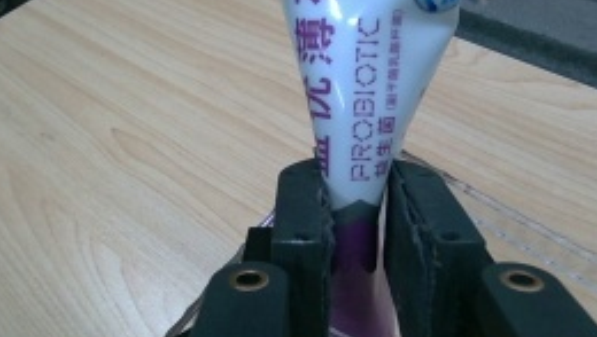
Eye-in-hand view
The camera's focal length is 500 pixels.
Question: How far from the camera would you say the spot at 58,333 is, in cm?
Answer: 22.4 cm.

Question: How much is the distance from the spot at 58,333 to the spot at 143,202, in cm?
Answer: 7.2 cm.

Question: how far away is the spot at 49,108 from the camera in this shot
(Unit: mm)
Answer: 310 mm.

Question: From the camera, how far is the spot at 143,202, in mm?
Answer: 262 mm.

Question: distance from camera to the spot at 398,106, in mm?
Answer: 82 mm.

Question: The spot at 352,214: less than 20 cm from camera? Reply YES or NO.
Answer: YES.

